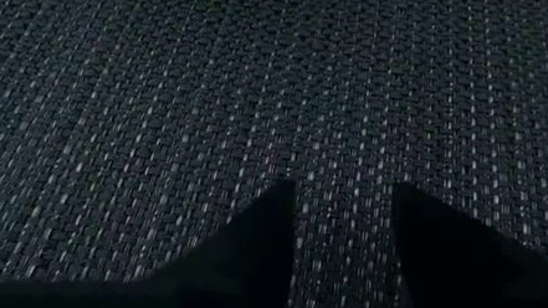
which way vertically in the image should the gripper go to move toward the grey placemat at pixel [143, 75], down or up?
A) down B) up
B) up
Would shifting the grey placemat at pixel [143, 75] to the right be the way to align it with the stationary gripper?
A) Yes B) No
A) Yes
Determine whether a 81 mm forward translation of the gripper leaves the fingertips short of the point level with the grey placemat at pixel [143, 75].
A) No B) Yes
A) No
